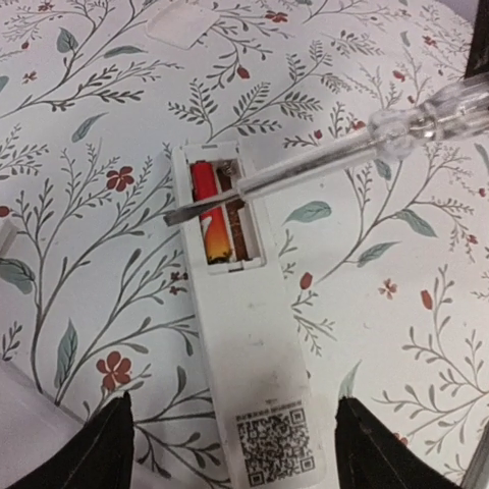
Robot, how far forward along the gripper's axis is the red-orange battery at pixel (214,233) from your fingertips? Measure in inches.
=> The red-orange battery at pixel (214,233): 2.4 inches.
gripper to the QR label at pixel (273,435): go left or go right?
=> From what I can see, right.
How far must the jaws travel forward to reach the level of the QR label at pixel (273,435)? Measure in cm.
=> 0.7 centimeters more.
